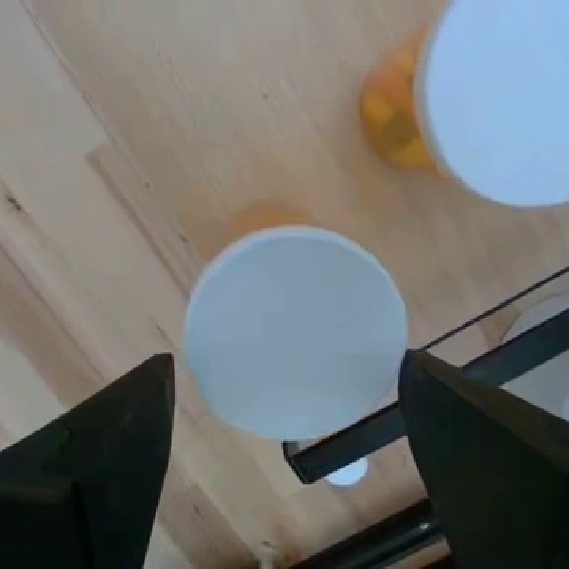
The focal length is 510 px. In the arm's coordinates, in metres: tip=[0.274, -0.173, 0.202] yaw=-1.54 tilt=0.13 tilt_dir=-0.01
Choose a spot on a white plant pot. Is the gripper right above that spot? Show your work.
White plant pot: pixel (552, 386)
Going straight down, the gripper lands at: (289, 373)
Offset right in the picture ≈ 0.159 m
Offset up in the picture ≈ -0.072 m
Picture right, in the arm's axes = (cos(yaw), sin(yaw)) = (cos(-1.54), sin(-1.54)) = (0.031, -1.000)
Picture up, in the arm's axes = (-sin(yaw), cos(yaw)) = (1.000, 0.031)
Move = offset right × picture right + offset up × picture up = 0.159 × (0.031, -1.000) + (-0.072) × (1.000, 0.031) = (-0.067, -0.161) m
Target = tip + move = (0.274, -0.173) + (-0.067, -0.161) = (0.207, -0.334) m
Distance to move = √((-0.067)² + (-0.161)²) = 0.174 m
Lined up (within 0.02 m)? 0.174 ≥ 0.02, so no
